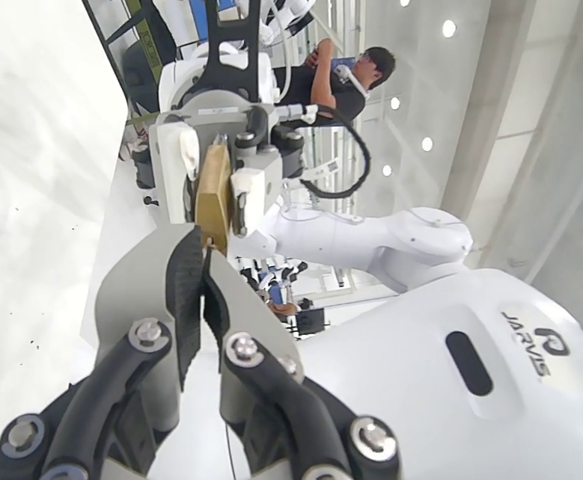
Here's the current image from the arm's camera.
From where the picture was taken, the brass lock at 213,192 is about 0.12 m away.
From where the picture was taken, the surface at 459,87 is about 5.12 m away.
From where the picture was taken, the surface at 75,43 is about 0.47 m away.
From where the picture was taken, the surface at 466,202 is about 5.68 m away.
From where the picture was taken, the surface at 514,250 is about 5.47 m away.
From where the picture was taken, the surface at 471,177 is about 5.50 m away.
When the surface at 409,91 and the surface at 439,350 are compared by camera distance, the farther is the surface at 409,91.
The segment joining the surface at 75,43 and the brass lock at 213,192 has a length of 0.53 m.
